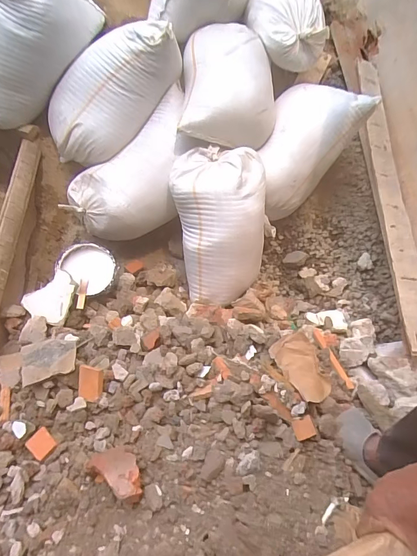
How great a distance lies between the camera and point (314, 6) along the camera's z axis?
1139mm

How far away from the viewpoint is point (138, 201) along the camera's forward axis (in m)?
1.15

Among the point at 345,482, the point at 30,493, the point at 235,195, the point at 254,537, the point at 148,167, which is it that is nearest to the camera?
the point at 254,537

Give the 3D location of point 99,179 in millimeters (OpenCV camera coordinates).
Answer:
(-351, -319, 1151)

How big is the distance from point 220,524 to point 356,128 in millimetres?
1211

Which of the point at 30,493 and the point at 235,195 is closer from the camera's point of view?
the point at 30,493

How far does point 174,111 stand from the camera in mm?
1181

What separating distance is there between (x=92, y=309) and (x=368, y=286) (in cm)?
99.8

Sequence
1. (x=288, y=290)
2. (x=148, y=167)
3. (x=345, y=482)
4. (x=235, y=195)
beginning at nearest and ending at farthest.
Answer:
1. (x=345, y=482)
2. (x=235, y=195)
3. (x=148, y=167)
4. (x=288, y=290)

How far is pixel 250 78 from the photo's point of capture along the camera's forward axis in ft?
3.82

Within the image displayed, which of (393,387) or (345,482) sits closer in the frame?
(345,482)

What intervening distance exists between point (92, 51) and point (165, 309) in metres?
0.83

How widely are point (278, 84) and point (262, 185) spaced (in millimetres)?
490

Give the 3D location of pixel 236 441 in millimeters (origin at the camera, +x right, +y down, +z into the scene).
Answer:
(61, 357, 783)

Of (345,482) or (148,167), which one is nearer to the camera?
(345,482)

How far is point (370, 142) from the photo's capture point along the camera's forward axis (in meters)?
1.45

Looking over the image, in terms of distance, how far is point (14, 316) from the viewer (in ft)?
3.55

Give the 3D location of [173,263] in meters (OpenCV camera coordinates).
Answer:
(-0.135, -0.057, 1.371)

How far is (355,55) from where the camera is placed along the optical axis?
5.822ft

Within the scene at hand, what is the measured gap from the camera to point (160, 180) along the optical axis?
1164 millimetres

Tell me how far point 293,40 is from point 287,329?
94.3 cm

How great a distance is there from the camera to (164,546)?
0.64m

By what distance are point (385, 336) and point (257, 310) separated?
20.20 inches
